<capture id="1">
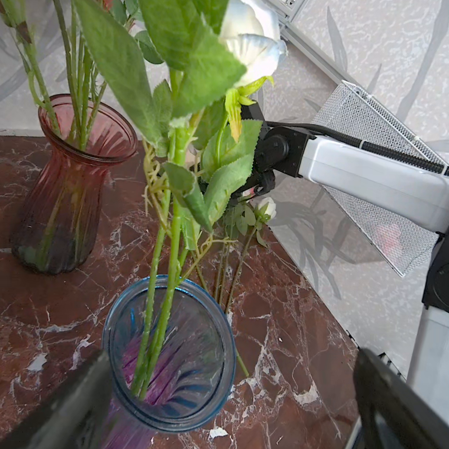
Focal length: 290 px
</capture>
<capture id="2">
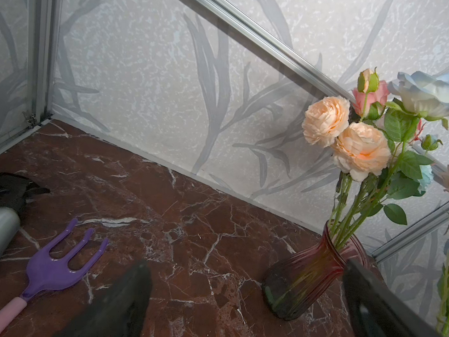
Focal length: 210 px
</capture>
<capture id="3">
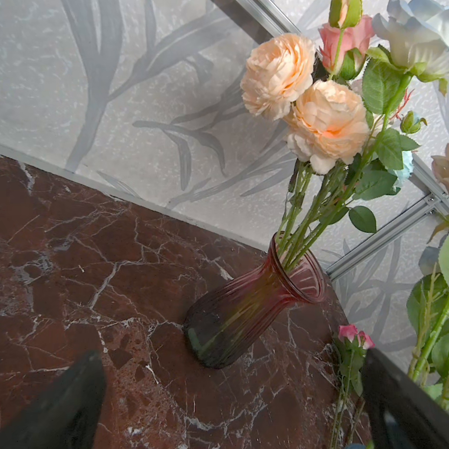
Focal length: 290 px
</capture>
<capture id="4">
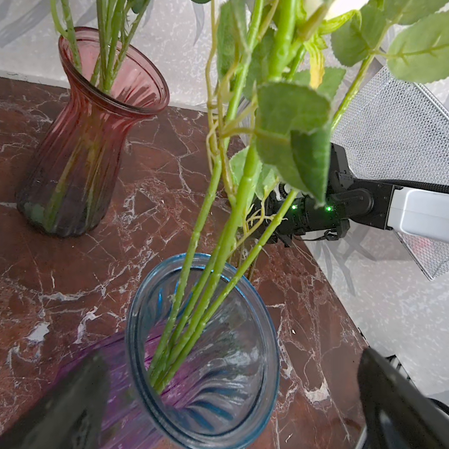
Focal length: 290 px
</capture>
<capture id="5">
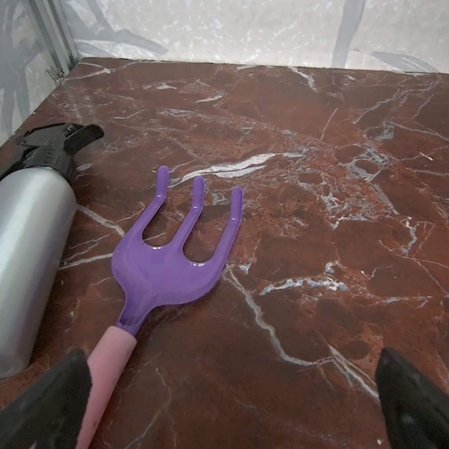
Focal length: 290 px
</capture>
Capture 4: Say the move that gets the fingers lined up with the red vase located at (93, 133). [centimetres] Needs 13.4 centimetres to the left and 1.3 centimetres up to point at the red vase located at (93, 133).
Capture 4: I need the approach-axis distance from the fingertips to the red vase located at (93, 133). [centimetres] Looks like 21.7 centimetres.
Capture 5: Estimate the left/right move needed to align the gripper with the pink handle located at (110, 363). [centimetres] Probably 6.0 centimetres to the left.
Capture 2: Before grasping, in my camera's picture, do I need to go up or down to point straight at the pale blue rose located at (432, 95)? Camera frame says up.
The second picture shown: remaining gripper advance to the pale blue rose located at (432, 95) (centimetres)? 19.1 centimetres more.
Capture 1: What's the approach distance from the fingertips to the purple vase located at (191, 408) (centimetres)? Looks like 5.5 centimetres.
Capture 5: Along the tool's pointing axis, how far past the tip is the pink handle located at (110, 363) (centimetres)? 3.2 centimetres in the pointing direction.
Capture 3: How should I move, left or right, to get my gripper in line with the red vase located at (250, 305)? I'd say right.
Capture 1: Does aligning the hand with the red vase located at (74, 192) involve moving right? no
